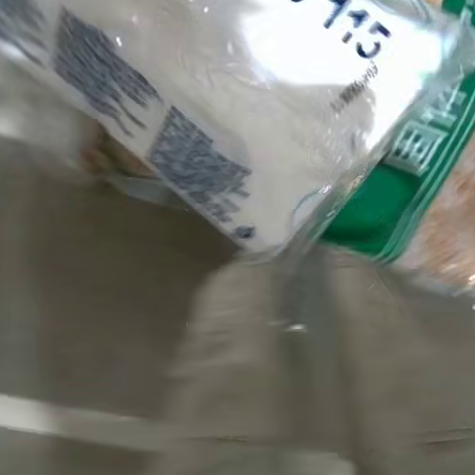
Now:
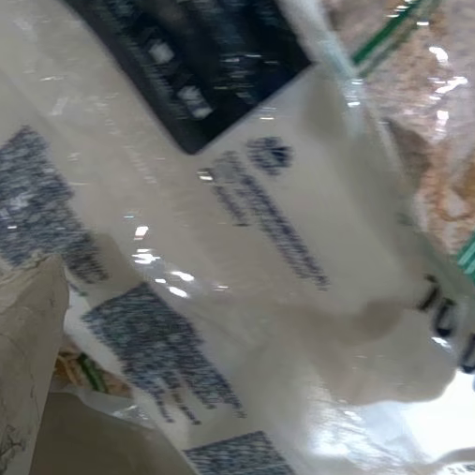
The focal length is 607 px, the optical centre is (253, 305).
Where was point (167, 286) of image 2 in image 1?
[76, 8]
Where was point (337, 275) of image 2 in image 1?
out of view
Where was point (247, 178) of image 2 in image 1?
out of view
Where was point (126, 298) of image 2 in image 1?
[63, 34]
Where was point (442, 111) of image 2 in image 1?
out of view
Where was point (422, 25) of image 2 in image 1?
out of view
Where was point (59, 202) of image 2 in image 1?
out of view
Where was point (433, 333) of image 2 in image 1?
out of view
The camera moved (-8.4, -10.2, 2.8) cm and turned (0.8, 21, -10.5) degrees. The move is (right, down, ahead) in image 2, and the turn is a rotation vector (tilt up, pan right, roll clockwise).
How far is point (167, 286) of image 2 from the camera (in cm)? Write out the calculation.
Match in image 1: (76, 8)
Lens distortion: small
Without the rotation = (76, 8) rotated by (-0.8, -21, 10.5) degrees = (-131, -89)
Shift in y = -89 − 286 = -375 px
Pixels from centre = -89 − 305 = -394 px
Depth = (focal length × move down − pixels from centre × move ahead) ÷ shift = (607 × (-10.2) − (-394) × 2.8) ÷ (-375) = (-6191.4 − (-1103.2)) ÷ (-375) = -5088.2 ÷ (-375) = 13.6 cm
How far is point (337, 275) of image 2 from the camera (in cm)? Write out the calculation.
Match in image 1: out of view, so can't triangulate
Depth by eye ≈ 12.1 cm
